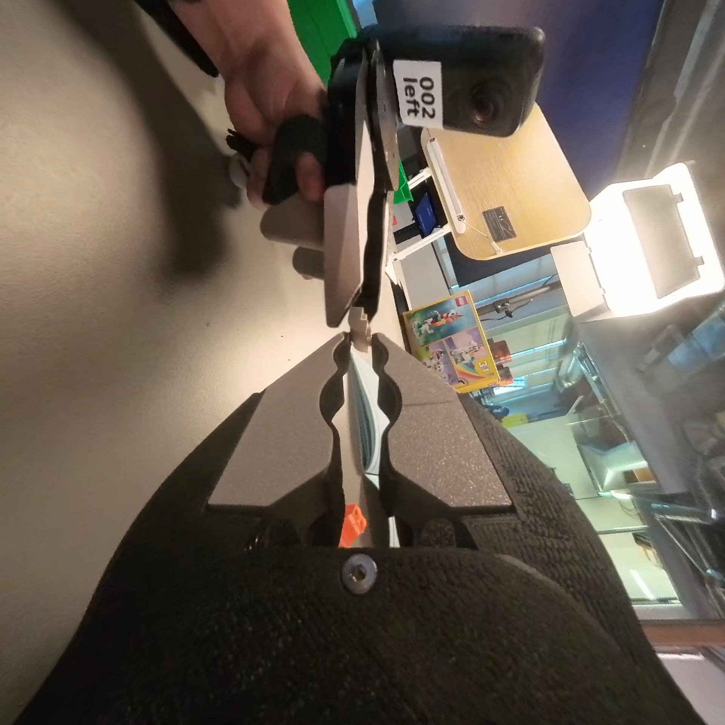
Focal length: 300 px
Query: From this vantage point, how far off is the lego box @ (451, 345) (cm)?
Result: 58.7
Query: Distance from the spot at (145, 173) to the lego box @ (451, 345) (cm)?
Result: 52.2
Query: Which object has the greater depth, the spot at (14, 1) or the spot at (396, 50)?
Result: spot at (396, 50)
Query: Find the distance between the spot at (145, 173) and the camera. Answer in cm.
Result: 15.1
